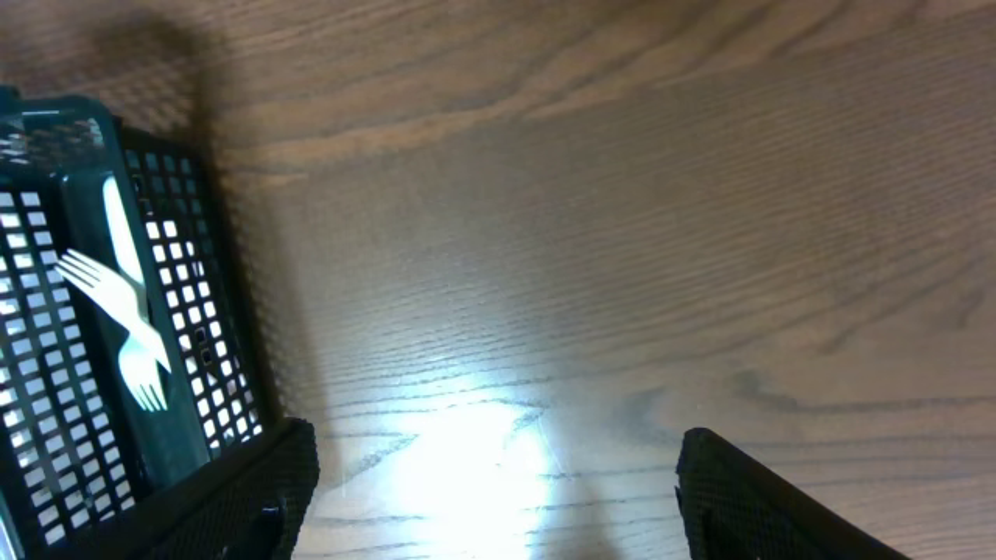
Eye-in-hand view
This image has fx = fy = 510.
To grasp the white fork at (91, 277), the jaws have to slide left.
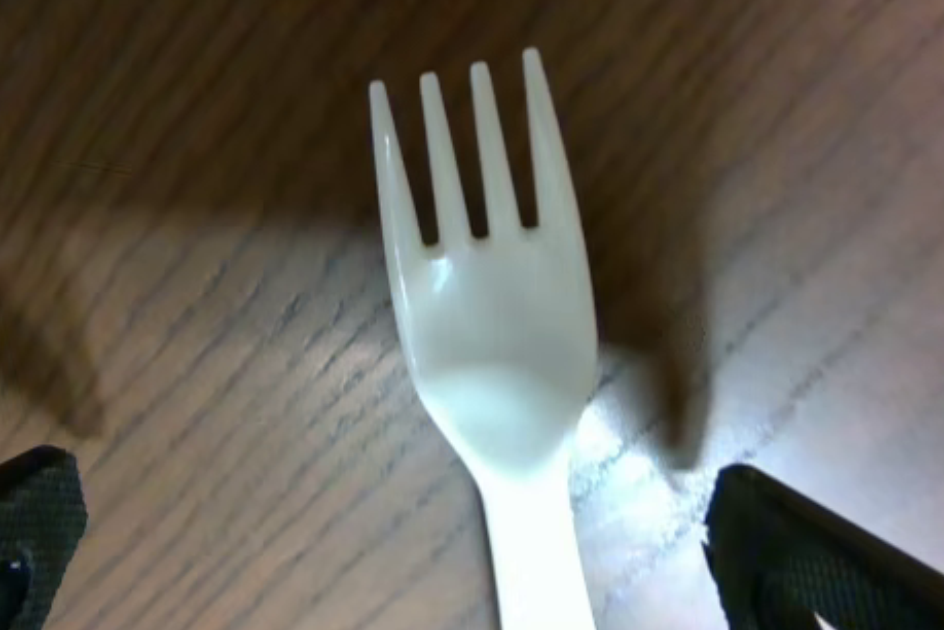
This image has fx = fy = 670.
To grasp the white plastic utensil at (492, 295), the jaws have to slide right.
